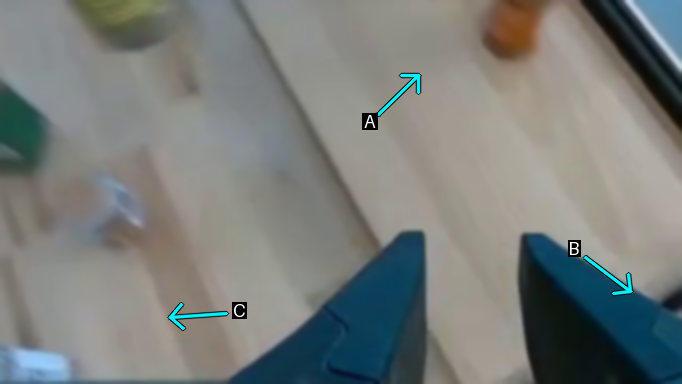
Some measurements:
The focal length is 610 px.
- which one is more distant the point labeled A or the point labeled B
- The point labeled A
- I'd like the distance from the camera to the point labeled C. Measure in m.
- Approx. 0.427m
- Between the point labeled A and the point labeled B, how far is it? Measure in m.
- Approx. 0.365m
